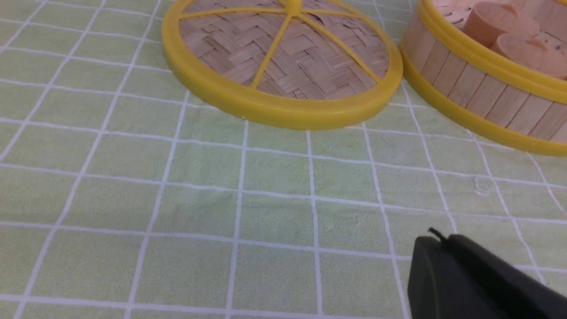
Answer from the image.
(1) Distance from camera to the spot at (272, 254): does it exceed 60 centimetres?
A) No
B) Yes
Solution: A
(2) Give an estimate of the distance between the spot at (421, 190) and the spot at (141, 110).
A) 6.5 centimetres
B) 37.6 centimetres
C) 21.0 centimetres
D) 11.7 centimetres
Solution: C
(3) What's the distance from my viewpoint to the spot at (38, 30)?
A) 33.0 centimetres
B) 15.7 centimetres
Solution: A
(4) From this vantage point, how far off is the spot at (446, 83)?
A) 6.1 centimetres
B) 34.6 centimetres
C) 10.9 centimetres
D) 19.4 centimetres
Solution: B
